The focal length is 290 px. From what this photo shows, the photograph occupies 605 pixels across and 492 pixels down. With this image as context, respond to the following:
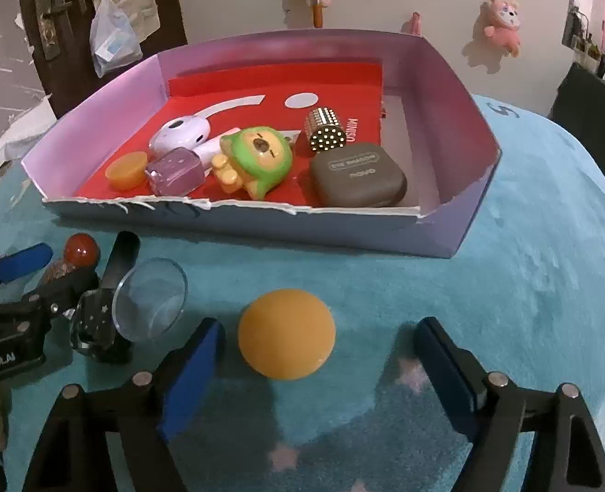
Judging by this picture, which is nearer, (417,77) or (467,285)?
(467,285)

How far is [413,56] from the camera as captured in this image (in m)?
0.22

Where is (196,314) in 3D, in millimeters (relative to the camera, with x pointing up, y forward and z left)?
(-33, 128, 52)

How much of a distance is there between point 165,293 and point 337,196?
3.62 inches

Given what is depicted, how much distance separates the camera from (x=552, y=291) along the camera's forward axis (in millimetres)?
111

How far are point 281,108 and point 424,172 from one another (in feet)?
0.47

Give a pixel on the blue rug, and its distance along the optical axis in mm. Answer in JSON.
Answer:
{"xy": [525, 295], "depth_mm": 114}

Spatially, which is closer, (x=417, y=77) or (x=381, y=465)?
(x=381, y=465)

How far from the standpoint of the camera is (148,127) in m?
0.26

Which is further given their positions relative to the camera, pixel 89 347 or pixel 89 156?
pixel 89 156

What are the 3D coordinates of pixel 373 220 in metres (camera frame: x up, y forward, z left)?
(0.010, 0.109, -0.028)

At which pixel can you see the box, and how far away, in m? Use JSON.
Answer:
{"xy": [243, 221], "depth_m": 0.128}

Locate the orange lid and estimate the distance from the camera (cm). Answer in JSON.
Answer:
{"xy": [287, 334], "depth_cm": 10.2}

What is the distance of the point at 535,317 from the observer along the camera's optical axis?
10.5cm

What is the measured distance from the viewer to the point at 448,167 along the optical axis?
14.6 cm

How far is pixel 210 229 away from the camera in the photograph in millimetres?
145

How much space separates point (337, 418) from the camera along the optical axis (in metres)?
0.10

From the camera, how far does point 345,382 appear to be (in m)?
0.10

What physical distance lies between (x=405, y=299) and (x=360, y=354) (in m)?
0.03

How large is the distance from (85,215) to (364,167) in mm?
191
